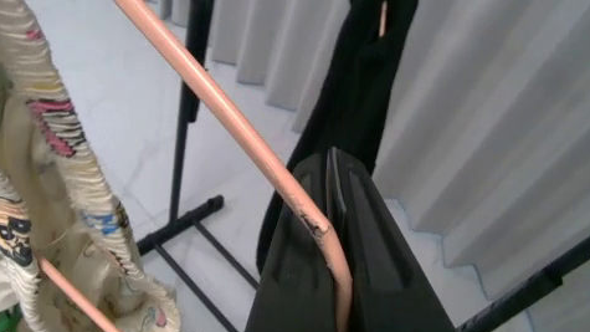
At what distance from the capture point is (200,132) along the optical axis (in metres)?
1.539

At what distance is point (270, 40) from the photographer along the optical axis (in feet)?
5.443

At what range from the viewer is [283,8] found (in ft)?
5.087

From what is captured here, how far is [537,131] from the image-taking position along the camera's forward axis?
1150 millimetres

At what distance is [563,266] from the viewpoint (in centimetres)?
49.9

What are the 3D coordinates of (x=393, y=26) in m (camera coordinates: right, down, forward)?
(0.099, -0.141, 0.406)

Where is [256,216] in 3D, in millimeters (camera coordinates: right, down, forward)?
(-129, 172, 1362)

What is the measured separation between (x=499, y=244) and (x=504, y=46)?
26.05 inches

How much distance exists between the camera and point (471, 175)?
4.375ft

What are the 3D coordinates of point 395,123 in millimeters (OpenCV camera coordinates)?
(359, -151, 1428)

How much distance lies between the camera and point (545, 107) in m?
1.109

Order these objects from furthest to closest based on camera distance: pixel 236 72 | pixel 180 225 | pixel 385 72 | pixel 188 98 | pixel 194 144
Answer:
pixel 236 72, pixel 194 144, pixel 180 225, pixel 188 98, pixel 385 72

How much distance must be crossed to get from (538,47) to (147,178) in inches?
48.06

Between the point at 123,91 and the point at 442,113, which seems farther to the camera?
the point at 123,91

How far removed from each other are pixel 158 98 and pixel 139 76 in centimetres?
15.0

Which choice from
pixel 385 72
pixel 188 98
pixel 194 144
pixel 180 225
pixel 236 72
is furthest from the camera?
pixel 236 72

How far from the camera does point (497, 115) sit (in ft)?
3.895

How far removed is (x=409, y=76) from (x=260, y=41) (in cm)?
66.0

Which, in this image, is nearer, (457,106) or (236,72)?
(457,106)

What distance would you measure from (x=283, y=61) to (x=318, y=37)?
186 mm

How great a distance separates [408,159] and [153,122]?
0.956 m

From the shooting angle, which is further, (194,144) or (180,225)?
(194,144)

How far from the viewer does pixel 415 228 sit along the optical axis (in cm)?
153.5
